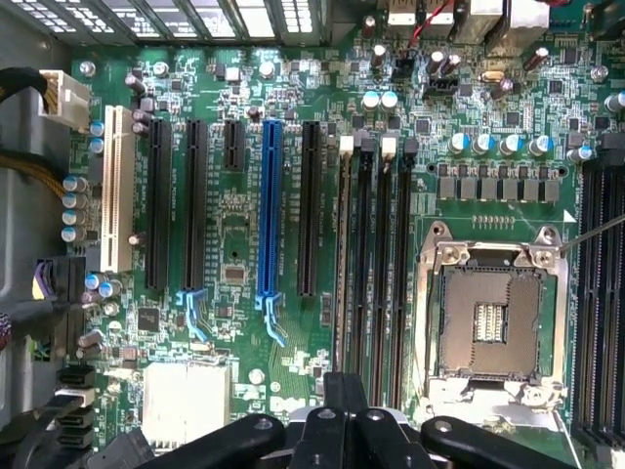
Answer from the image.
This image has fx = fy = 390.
### Is the motherboard at (235,216) more than 30 cm from where the picture was taken?
No

### Give the depth of pixel (587,335) relative to the camera.
Roughly 19.4 cm

### Give the depth of pixel (204,297) relative to the camera.
Roughly 20.8 cm

